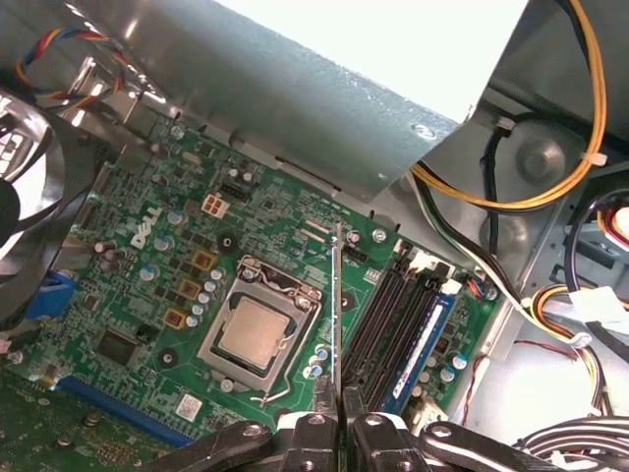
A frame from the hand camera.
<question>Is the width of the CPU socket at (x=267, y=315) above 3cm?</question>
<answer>Yes.</answer>
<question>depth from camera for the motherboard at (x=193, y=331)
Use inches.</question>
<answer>Maybe 8.8in.</answer>
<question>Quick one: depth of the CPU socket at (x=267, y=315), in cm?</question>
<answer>Maybe 21.9cm.</answer>
